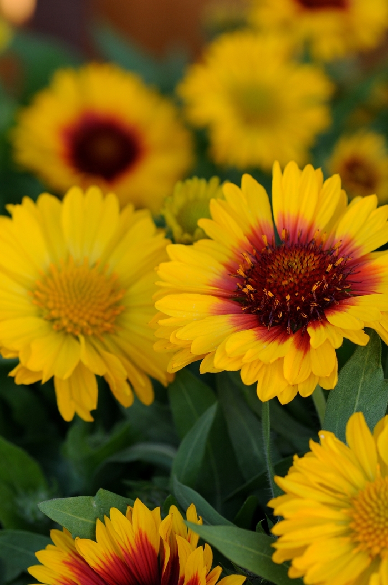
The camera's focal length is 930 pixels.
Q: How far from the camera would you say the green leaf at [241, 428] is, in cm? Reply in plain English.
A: It's about 28.6 centimeters away.
